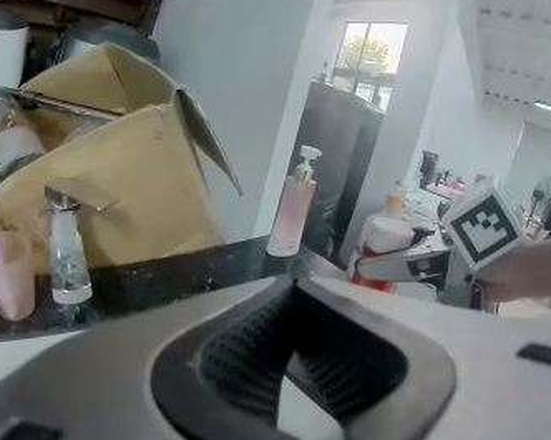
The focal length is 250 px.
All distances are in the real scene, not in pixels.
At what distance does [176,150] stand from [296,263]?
0.36 metres

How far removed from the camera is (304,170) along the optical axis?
0.52 metres

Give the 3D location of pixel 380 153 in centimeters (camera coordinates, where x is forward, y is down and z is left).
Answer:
(141.1, -39.0, -64.9)

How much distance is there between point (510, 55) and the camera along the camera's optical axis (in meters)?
2.17

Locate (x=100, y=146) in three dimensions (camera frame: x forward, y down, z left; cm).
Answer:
(29.1, -8.6, 23.7)

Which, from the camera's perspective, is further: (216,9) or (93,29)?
(216,9)

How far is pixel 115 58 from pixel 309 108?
0.76m

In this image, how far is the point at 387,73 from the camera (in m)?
3.09

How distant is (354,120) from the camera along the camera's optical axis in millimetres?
1244

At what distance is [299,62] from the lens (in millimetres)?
710

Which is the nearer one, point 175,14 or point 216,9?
point 216,9

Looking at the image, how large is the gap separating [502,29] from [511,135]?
9.029 feet

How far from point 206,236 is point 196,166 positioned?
0.572 feet

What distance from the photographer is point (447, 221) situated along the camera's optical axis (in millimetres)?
223

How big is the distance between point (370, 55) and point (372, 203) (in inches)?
121.10

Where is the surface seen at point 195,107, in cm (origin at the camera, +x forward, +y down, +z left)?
(32.1, -15.5, 11.7)

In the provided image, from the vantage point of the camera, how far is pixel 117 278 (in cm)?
40.0

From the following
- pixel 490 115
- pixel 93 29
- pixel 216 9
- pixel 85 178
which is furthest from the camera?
pixel 490 115

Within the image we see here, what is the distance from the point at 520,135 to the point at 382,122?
461.2 cm

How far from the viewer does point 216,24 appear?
1.00 m

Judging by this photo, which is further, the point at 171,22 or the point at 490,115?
the point at 490,115

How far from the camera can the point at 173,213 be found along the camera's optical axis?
1.433ft

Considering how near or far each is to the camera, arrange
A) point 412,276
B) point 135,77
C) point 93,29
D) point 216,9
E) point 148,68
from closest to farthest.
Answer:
1. point 412,276
2. point 148,68
3. point 135,77
4. point 93,29
5. point 216,9
